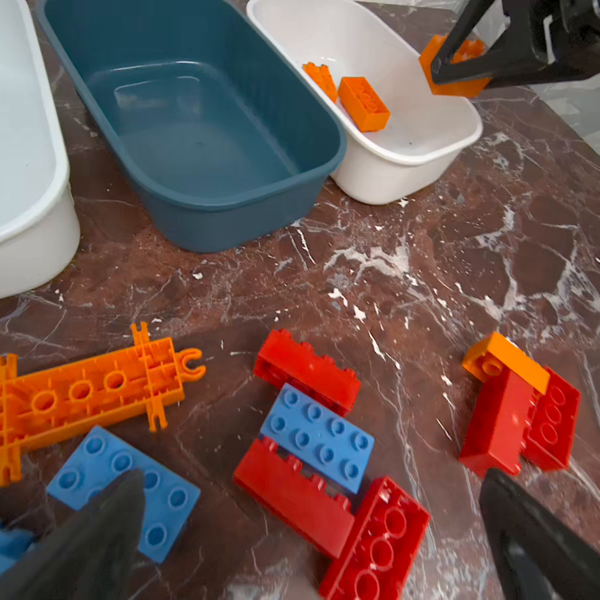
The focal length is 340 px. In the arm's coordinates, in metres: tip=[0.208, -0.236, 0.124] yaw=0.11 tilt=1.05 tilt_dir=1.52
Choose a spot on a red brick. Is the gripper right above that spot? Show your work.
Red brick: pixel (376, 540)
Spot straight below the gripper: (255, 511)
Gap right in the picture: about 0.062 m
Gap up in the picture: about -0.014 m
Picture right, in the arm's axes = (cos(yaw), sin(yaw)) = (cos(0.11), sin(0.11)) = (0.994, 0.110)
Picture up, in the arm's axes = (-sin(yaw), cos(yaw)) = (-0.110, 0.994)
Move = gap right * picture right + gap up * picture up = 0.062 * (0.994, 0.110) + (-0.014) * (-0.110, 0.994) = (0.063, -0.007) m
Target = tip + move = (0.208, -0.236) + (0.063, -0.007) = (0.271, -0.243) m
Length of the move = sqrt(0.063^2 + (-0.007)^2) = 0.063 m
Lined up (within 0.02 m)? 0.063 >= 0.02, so no
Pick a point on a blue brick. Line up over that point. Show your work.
Blue brick: pixel (318, 439)
Spot straight below the gripper: (255, 511)
Gap right in the picture: about 0.033 m
Gap up in the picture: about 0.033 m
Picture right, in the arm's axes = (cos(yaw), sin(yaw)) = (cos(0.11), sin(0.11)) = (0.994, 0.110)
Picture up, in the arm's axes = (-sin(yaw), cos(yaw)) = (-0.110, 0.994)
Move = gap right * picture right + gap up * picture up = 0.033 * (0.994, 0.110) + 0.033 * (-0.110, 0.994) = (0.029, 0.036) m
Target = tip + move = (0.208, -0.236) + (0.029, 0.036) = (0.237, -0.200) m
Length of the move = sqrt(0.029^2 + 0.036^2) = 0.046 m
Lined up to begin with (within 0.02 m)? 0.046 >= 0.02, so no
